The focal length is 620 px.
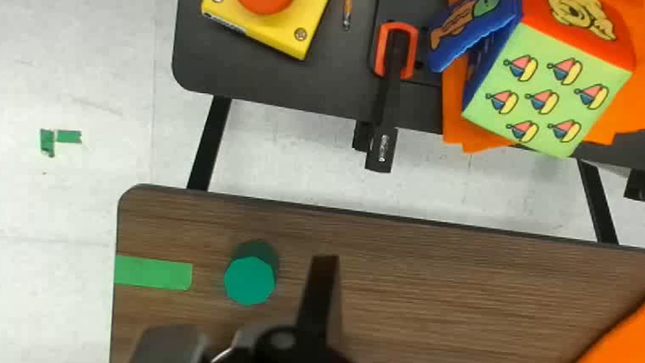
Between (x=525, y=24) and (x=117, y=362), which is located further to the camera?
(x=117, y=362)

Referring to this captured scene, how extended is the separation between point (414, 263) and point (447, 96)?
14.5cm

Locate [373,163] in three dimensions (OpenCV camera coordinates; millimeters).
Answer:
(38, -13, 460)

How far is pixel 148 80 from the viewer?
3.863ft

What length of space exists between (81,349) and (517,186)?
934 millimetres

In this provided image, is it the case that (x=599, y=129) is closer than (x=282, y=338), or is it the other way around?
(x=282, y=338)

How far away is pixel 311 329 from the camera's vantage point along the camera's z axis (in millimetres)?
121

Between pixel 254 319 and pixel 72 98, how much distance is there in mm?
806

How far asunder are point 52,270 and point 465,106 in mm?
1082

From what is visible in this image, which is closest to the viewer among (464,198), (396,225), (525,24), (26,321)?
(525,24)

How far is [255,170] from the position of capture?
1197mm

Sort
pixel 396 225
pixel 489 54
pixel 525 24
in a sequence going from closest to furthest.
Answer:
1. pixel 525 24
2. pixel 489 54
3. pixel 396 225

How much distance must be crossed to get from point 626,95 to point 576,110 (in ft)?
0.327

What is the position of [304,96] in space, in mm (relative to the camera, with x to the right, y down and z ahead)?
(-12, -65, 480)

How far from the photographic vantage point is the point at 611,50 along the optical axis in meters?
0.360

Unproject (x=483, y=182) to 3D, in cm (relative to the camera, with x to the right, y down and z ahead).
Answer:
(31.7, 0.1, 119.2)

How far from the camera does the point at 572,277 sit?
1.673ft

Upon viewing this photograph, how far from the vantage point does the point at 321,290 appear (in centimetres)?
13.5

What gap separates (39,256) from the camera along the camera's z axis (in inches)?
49.46

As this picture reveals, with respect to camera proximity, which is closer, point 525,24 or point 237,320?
point 525,24

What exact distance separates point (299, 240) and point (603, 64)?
26.8 cm

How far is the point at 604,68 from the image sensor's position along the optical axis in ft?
1.174

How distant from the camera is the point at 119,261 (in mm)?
518
